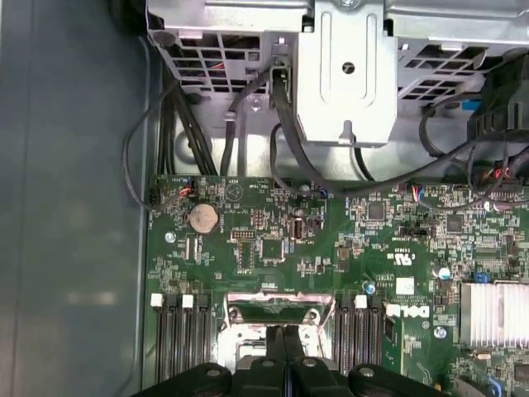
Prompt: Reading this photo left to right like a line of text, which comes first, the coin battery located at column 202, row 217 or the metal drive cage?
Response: the coin battery

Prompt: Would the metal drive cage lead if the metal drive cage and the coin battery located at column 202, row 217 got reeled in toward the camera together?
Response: yes

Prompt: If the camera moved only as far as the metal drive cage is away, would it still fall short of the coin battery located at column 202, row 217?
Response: yes

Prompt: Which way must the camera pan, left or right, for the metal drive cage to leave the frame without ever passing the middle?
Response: left

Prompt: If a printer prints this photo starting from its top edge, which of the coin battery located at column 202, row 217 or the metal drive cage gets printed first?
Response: the metal drive cage

